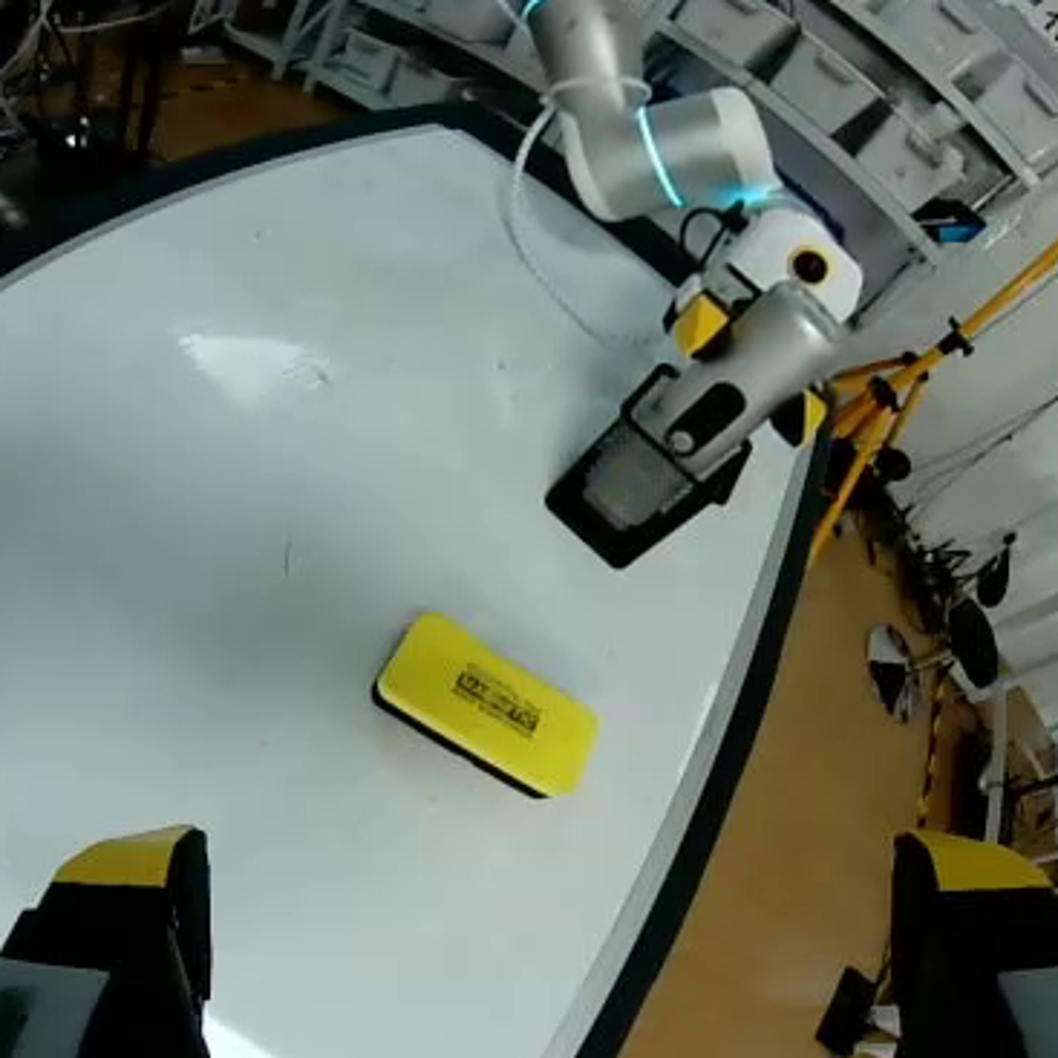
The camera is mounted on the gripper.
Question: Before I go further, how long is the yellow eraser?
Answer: 10.5 cm

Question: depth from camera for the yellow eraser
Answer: 27.9 cm

